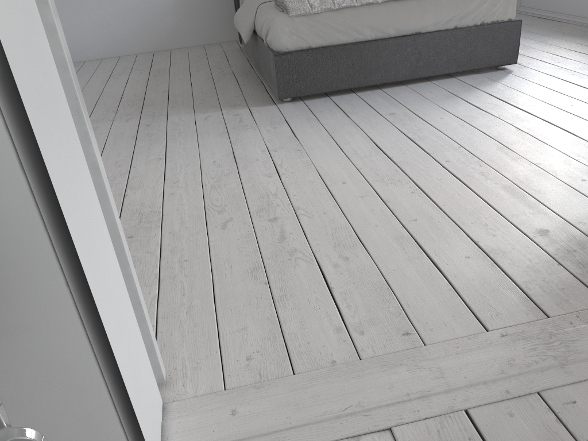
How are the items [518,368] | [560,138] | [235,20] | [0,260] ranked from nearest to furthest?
[0,260]
[518,368]
[560,138]
[235,20]

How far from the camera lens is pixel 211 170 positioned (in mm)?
2419

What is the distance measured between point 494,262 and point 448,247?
0.49ft

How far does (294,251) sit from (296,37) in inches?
70.9

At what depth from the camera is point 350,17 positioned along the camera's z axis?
3.06 meters

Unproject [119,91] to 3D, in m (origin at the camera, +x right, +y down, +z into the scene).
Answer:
(-1.35, -0.99, 3.95)

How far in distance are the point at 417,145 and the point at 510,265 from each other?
1.04 metres

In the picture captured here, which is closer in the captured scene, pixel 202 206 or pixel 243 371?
pixel 243 371

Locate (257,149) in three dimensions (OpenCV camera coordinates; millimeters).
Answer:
(-187, -357, 2606)

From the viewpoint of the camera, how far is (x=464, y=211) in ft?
6.14

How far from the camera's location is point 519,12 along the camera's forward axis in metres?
5.25

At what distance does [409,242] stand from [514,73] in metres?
2.23

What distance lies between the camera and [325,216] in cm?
194

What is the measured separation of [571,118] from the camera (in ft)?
8.44

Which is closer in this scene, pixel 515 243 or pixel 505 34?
pixel 515 243

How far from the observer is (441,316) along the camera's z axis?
1395 millimetres

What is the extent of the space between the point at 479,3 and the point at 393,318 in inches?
102

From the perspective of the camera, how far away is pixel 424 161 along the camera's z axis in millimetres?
2287

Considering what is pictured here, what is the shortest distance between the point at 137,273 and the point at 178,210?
44 cm

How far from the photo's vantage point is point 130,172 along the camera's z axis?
98.3 inches

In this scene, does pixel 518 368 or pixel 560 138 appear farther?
pixel 560 138

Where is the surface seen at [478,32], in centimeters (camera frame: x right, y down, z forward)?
(119, -120, 328)

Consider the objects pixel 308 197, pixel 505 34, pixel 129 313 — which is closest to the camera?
pixel 129 313
